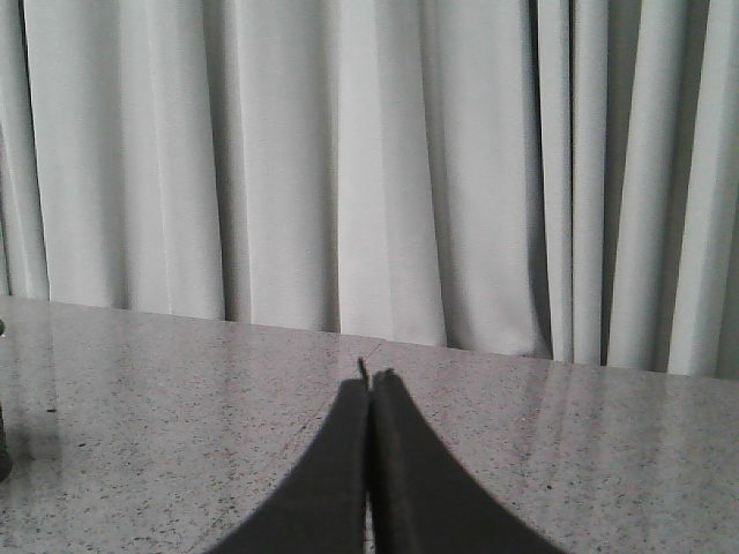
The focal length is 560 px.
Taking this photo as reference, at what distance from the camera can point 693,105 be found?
1.861ft

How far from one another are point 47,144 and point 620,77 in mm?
706

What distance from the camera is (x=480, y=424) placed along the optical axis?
45.5 centimetres

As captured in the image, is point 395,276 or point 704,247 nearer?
point 704,247

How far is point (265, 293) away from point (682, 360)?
1.569 feet

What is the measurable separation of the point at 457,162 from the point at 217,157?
306mm

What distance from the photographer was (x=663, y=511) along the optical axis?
34.0 cm

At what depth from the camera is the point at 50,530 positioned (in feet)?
1.012

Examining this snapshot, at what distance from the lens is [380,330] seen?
0.676 m

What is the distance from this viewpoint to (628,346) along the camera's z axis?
62.8cm

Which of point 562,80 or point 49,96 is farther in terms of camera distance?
point 49,96

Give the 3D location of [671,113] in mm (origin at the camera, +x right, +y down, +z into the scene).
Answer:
(296, -150, 567)

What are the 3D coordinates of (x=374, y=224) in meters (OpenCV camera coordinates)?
(0.001, -0.047, 0.654)

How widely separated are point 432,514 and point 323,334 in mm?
618

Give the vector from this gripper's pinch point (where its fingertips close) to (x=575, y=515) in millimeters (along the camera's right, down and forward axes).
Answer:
(118, 115, 218)

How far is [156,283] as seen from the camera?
0.779m

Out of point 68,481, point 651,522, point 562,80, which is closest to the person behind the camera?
point 651,522

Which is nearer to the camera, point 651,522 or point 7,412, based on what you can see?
point 651,522

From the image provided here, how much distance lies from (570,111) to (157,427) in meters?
0.504

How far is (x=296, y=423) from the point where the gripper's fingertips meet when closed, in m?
0.346

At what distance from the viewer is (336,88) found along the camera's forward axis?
66.7 centimetres

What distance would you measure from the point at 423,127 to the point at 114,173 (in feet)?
1.404

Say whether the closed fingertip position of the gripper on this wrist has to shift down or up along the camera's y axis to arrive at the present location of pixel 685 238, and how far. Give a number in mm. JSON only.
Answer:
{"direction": "up", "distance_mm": 58}

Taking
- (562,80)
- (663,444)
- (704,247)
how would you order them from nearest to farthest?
(663,444), (704,247), (562,80)

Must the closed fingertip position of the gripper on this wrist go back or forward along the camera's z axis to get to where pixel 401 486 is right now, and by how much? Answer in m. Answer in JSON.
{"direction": "back", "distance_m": 0.042}

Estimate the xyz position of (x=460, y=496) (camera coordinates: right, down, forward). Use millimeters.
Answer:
(11, 29, 72)

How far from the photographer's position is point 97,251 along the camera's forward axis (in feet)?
2.514
